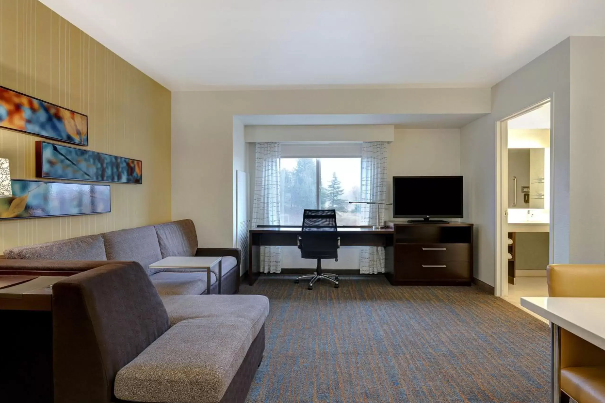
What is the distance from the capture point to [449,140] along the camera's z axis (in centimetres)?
513

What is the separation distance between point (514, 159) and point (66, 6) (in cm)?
564

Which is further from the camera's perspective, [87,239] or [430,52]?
[430,52]

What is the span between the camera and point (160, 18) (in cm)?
265

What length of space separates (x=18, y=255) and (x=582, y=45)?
4.51 m

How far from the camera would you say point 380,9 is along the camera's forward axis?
2.46 metres

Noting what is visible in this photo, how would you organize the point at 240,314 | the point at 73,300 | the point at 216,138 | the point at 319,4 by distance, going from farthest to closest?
the point at 216,138 > the point at 319,4 > the point at 240,314 > the point at 73,300

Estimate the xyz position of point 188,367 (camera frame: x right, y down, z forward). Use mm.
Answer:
(-460, 669, 1368)

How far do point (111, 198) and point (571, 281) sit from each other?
11.5 ft

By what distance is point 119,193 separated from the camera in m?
3.34

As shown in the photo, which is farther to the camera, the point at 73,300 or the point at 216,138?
the point at 216,138

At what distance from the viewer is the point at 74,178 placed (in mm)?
2669

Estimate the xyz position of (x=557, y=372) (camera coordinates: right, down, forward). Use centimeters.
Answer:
(106, 72, 136)

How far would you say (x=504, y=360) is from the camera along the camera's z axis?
2361 millimetres

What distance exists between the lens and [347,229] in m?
4.94

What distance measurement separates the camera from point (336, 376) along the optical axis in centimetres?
218

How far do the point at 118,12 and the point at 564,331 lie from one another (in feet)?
11.1

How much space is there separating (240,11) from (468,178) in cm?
386

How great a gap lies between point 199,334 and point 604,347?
1576 mm

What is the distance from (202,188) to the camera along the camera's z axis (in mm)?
4426

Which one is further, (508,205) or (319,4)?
(508,205)

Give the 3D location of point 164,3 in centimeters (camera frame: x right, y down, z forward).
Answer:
(-99, -143, 244)

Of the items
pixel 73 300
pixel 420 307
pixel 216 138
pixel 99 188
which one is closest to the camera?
pixel 73 300
